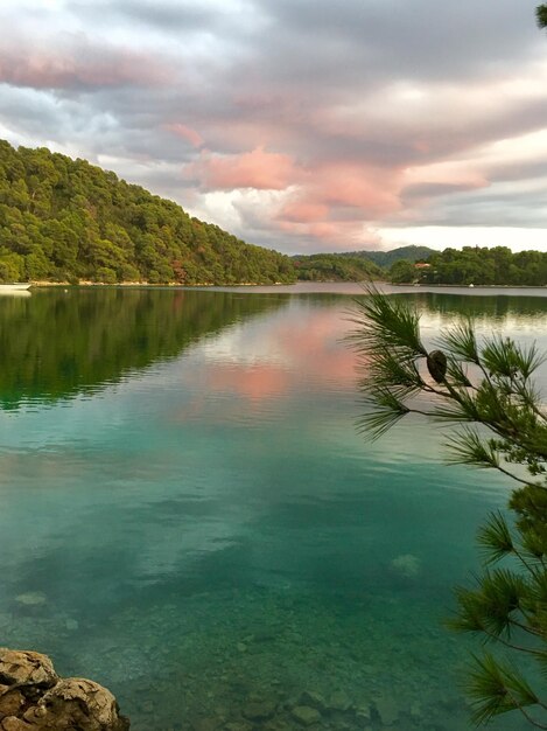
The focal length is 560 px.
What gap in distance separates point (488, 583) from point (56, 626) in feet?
26.6

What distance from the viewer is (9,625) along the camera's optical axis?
970 centimetres

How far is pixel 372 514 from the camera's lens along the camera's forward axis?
51.4 feet

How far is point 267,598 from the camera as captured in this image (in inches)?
440

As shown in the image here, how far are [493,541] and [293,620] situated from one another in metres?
6.68

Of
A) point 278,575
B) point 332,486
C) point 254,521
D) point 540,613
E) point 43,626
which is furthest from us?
point 332,486

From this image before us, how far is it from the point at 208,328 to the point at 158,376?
28.2 metres

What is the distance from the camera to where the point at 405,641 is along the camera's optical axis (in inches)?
388

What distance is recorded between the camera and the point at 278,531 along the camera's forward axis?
1443 centimetres

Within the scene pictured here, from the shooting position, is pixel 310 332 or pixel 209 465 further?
pixel 310 332

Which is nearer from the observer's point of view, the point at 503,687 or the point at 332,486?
the point at 503,687

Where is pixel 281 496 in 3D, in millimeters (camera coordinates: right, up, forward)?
(245, -3942, 16828)

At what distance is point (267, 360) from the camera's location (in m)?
41.8

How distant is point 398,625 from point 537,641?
241cm

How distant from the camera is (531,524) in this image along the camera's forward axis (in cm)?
749

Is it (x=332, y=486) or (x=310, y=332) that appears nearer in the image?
(x=332, y=486)

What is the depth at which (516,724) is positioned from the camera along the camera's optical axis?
26.6 ft

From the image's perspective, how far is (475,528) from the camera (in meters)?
14.8

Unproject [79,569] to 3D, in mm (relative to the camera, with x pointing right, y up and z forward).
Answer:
(-4140, -4352, 11977)

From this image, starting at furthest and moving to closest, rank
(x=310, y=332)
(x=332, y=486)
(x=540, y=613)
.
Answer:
(x=310, y=332) > (x=332, y=486) > (x=540, y=613)

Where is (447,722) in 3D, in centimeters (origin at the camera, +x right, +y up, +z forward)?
(251, -515, 809)

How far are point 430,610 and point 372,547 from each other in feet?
9.54

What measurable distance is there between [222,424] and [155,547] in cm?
1167
